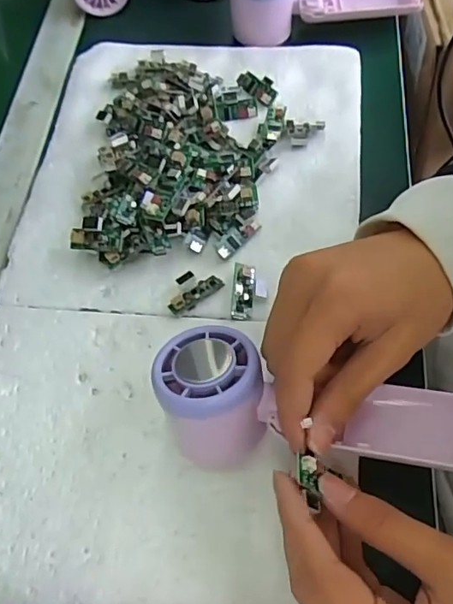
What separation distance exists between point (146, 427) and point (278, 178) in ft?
0.683

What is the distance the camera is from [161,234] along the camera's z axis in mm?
356

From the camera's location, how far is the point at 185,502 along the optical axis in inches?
11.34

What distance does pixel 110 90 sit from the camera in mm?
458

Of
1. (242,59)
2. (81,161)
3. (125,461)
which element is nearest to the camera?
(125,461)

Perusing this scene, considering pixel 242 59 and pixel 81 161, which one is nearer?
pixel 81 161

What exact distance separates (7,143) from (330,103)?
271 millimetres

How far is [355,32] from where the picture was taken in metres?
0.479

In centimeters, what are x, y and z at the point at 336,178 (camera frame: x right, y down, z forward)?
(8.3, -9.2, 39.5)

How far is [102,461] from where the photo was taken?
1.000ft

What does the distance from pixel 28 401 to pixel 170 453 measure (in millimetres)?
97

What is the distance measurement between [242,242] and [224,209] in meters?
0.026

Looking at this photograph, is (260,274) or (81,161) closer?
(260,274)

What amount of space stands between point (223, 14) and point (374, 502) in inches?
19.27

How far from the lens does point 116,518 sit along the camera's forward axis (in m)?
0.288

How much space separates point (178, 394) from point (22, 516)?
12.5cm

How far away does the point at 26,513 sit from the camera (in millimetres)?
294

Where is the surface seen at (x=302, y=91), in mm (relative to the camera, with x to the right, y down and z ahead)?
(63, -172, 442)

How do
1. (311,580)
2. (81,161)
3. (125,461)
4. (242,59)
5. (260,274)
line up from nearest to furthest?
(311,580)
(125,461)
(260,274)
(81,161)
(242,59)

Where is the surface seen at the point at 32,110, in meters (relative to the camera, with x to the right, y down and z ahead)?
(-0.168, -0.166, 0.478)

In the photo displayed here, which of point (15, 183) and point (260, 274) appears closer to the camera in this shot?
point (260, 274)

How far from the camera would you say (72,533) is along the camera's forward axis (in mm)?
287

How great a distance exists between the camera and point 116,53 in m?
0.485
